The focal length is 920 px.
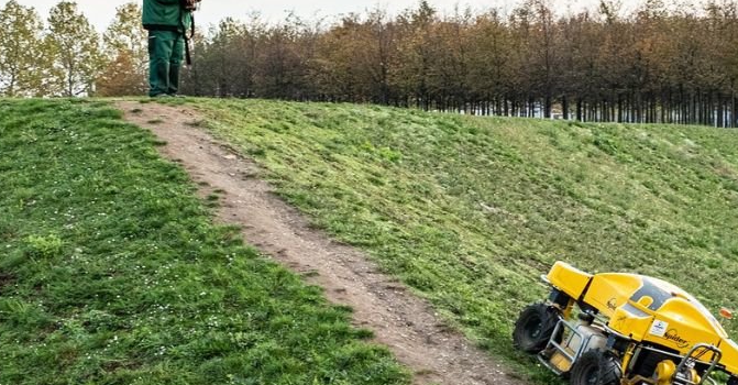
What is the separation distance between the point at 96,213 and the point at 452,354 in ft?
20.8

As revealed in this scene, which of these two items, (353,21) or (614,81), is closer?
(614,81)

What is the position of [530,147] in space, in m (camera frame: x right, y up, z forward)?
(4.67, 1.29, 26.42)

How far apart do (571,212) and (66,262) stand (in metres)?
12.8

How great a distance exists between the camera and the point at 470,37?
2197 inches

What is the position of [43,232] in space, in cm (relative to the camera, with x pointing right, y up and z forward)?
(-486, -60, 1410)

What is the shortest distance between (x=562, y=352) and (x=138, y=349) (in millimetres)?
5170

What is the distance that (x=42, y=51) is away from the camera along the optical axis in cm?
5537

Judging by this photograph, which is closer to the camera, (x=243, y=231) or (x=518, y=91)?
(x=243, y=231)

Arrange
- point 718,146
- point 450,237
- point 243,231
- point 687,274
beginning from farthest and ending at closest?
1. point 718,146
2. point 687,274
3. point 450,237
4. point 243,231

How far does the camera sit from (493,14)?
61718 mm

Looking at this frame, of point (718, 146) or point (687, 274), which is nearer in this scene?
point (687, 274)

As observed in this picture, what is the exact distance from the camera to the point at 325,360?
1064 cm

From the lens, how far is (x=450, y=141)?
24.4m

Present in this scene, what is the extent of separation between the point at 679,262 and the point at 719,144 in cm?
1714

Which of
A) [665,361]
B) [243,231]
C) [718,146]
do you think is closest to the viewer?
[665,361]

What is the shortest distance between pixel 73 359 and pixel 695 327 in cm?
731

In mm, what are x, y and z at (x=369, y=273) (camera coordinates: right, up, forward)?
(4, -1171, 13410)

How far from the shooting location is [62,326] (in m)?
11.8

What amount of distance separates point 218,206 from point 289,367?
4.69 metres

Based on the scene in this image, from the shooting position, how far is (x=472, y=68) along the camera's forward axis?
55.2m

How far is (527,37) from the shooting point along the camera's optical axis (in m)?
57.0

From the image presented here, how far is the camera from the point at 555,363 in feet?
37.8
